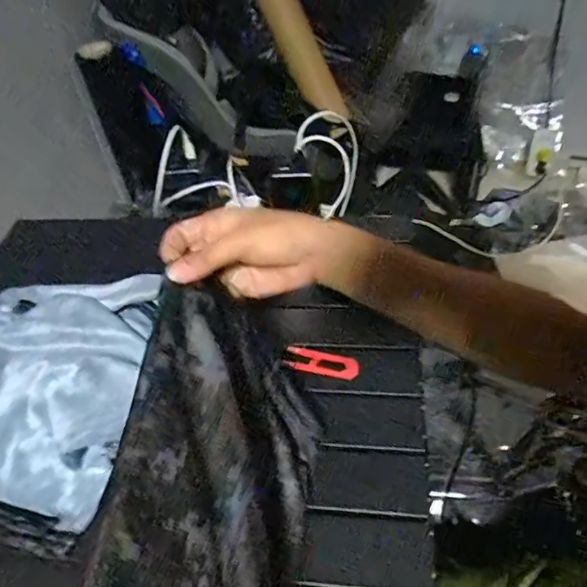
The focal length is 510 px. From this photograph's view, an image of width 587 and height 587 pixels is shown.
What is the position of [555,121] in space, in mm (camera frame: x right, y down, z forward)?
(717, -469, 1396)

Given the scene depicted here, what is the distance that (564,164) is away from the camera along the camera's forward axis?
1.393 metres

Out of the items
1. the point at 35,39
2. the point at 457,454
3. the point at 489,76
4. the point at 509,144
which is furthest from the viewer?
the point at 509,144

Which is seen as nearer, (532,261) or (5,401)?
(5,401)

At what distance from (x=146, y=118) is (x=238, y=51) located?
27.5 cm

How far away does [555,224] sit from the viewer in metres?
1.232

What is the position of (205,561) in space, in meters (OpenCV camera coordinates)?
(-0.045, 0.136, 0.259)

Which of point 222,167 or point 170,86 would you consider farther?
point 222,167

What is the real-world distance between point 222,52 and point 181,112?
207 millimetres

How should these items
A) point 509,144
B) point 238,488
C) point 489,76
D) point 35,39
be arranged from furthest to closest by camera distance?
point 509,144, point 489,76, point 35,39, point 238,488

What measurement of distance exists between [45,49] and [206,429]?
110.0 centimetres

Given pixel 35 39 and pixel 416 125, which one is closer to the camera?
pixel 35 39

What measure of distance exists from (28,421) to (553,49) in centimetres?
128.9

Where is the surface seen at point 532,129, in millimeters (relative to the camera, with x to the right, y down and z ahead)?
(657, -451, 1403)

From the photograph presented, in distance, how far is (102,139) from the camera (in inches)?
46.88

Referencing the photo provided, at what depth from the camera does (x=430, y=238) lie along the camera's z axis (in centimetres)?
121.0

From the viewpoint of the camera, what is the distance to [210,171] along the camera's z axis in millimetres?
1283

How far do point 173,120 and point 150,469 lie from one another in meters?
1.105

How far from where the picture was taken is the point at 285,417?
1.434 feet

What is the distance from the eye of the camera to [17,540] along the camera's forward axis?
42.4cm

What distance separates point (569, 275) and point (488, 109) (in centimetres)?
45.6

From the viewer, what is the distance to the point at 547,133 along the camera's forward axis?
1.318 metres

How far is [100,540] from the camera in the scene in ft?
0.743
